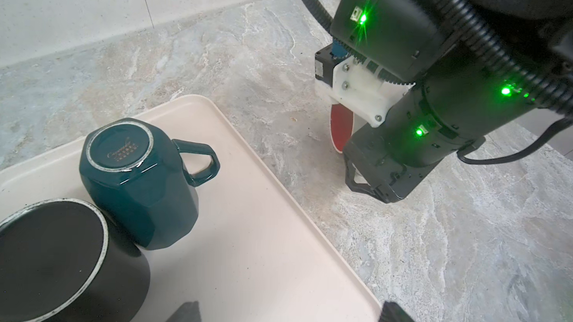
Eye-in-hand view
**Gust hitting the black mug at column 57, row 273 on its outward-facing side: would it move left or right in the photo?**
Right

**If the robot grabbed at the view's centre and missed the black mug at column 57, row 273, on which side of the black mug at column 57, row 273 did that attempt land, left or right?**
Right

